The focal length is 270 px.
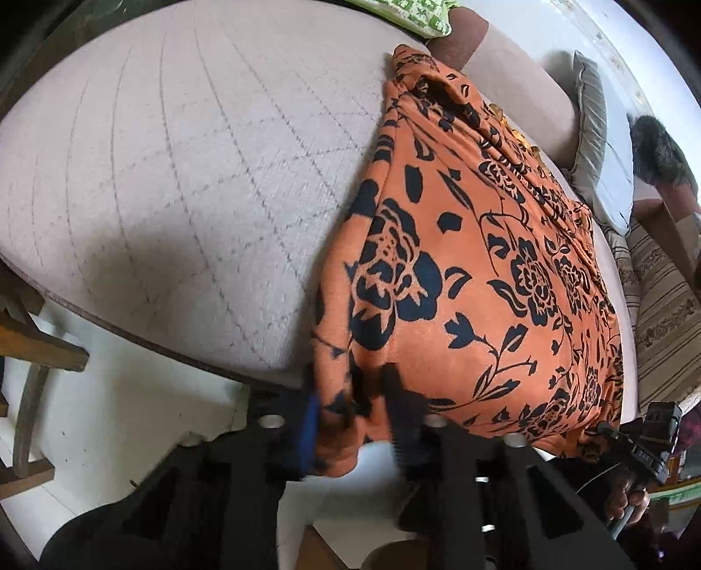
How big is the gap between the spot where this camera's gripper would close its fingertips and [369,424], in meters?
0.031

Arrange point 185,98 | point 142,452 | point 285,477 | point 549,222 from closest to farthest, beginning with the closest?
point 285,477
point 185,98
point 549,222
point 142,452

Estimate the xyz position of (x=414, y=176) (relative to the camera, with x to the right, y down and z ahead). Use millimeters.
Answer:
(38, -72, 140)

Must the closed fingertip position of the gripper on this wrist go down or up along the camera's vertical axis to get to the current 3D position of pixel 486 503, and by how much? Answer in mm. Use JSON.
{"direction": "down", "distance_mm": 19}

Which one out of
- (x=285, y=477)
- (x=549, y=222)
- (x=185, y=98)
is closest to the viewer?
(x=285, y=477)

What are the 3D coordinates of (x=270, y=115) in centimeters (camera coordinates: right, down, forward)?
(-4.3, -10.3, 11.9)

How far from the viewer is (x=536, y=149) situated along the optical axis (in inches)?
13.67

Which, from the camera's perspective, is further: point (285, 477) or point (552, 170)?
point (552, 170)

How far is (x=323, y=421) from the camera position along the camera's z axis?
95 millimetres

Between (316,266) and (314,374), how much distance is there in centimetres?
4.6

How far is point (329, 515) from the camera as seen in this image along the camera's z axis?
0.428 meters

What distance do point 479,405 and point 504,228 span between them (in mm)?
122

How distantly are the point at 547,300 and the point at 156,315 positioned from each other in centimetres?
24.5

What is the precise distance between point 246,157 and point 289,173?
24 mm

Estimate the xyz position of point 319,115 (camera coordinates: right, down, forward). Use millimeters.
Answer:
(-18, -113, 134)

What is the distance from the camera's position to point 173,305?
9.2 cm

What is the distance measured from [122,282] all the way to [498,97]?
801 millimetres

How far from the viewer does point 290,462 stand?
6.4 centimetres

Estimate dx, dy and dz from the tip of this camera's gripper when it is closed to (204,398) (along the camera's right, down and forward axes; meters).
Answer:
(-0.288, 0.159, 0.330)

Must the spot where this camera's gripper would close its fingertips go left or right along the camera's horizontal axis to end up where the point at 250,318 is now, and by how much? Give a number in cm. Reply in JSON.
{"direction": "left", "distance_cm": 4.0}

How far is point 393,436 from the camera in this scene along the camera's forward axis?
7.8 centimetres

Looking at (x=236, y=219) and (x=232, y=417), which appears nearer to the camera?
(x=236, y=219)

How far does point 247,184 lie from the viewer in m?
0.108

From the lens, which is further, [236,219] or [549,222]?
[549,222]

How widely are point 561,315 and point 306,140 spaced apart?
0.756 feet

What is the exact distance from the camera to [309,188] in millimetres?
120

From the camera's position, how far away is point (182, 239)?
0.311ft
